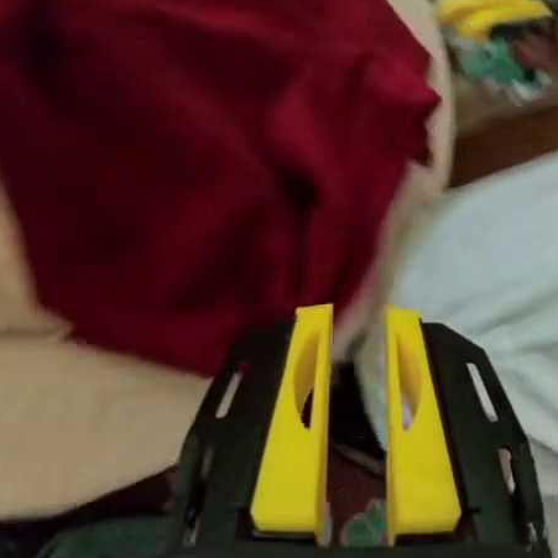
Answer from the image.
* **distance camera to point <230, 483>:** 6.7 cm.
* **point <454, 418> depth (from camera):** 7.2 cm.
* **estimated depth of point <262, 446>:** 7.5 cm.
